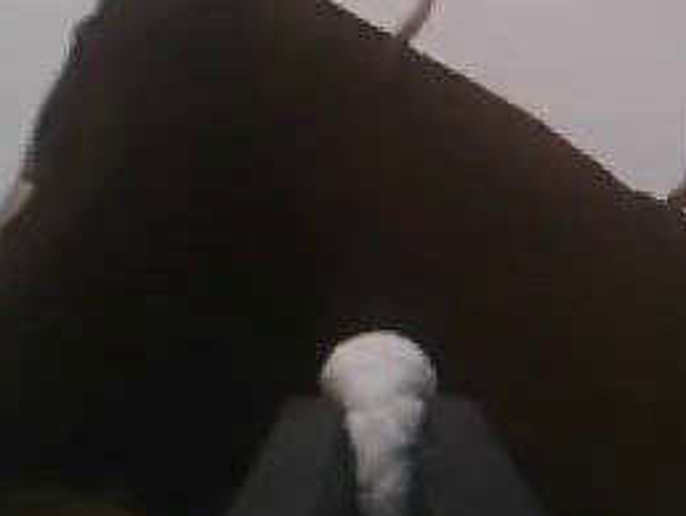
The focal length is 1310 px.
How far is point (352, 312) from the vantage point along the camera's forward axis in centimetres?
34.5

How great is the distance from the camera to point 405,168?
298 mm

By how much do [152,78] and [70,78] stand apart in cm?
3.4

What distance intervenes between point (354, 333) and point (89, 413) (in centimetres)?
7.6

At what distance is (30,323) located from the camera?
0.31 meters

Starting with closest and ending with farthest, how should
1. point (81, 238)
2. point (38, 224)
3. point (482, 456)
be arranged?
point (482, 456)
point (38, 224)
point (81, 238)

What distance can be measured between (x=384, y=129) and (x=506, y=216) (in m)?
0.03

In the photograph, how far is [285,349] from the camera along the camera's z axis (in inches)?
14.61

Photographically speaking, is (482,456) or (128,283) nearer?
(482,456)

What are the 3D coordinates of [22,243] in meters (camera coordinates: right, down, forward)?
(-0.060, -0.003, 0.248)

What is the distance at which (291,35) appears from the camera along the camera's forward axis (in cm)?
28.7

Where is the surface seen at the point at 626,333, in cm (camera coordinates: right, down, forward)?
(6.3, 1.7, 29.6)

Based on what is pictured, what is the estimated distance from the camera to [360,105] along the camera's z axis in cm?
29.1

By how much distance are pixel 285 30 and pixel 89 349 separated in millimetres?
107

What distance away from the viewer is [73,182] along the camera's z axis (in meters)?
0.27

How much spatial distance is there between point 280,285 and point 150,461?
0.07 m

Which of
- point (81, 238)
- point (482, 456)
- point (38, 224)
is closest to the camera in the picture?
point (482, 456)

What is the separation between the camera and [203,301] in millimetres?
358

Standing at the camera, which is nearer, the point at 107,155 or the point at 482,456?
the point at 482,456

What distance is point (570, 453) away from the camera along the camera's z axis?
338 millimetres

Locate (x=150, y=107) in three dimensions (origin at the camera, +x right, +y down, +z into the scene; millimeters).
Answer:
(-42, -33, 287)

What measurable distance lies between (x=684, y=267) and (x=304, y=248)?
0.10 m
